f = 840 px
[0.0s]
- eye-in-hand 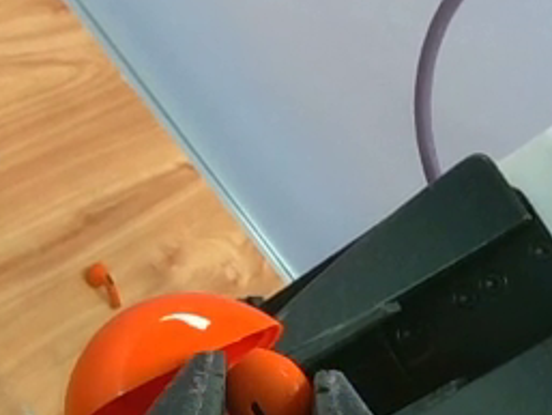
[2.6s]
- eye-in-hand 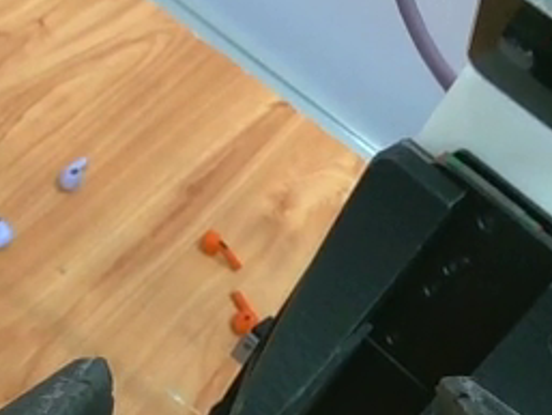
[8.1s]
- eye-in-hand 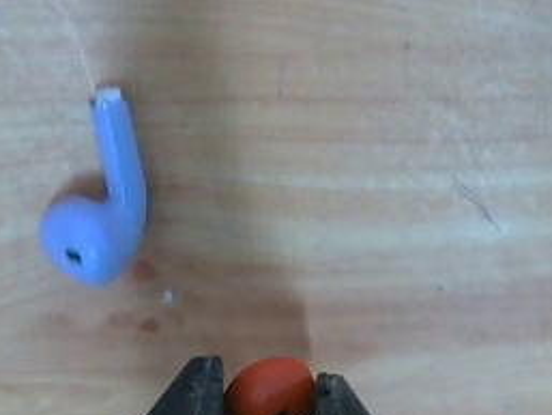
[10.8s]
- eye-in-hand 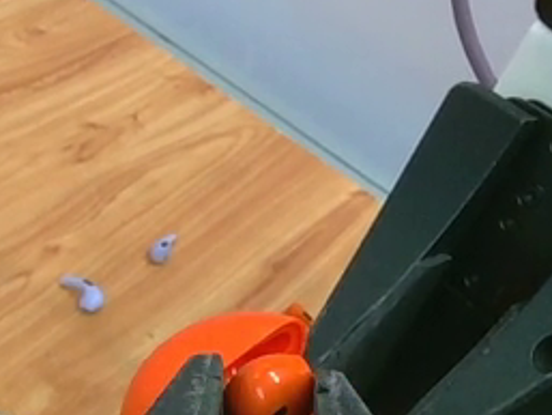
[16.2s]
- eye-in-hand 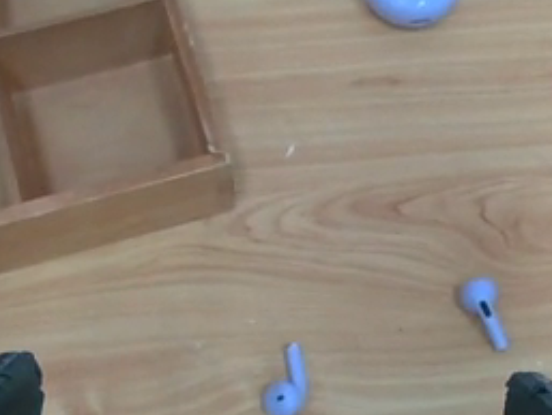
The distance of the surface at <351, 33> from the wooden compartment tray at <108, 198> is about 16 cm.
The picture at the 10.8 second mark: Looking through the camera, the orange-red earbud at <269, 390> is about 14 cm away.
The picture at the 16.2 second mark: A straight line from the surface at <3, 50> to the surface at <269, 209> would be 14 cm long.
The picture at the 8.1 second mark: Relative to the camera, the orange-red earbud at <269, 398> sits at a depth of 14 cm.
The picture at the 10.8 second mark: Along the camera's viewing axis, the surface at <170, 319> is 54 cm out.
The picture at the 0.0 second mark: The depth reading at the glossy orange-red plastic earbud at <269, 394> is 13 cm.
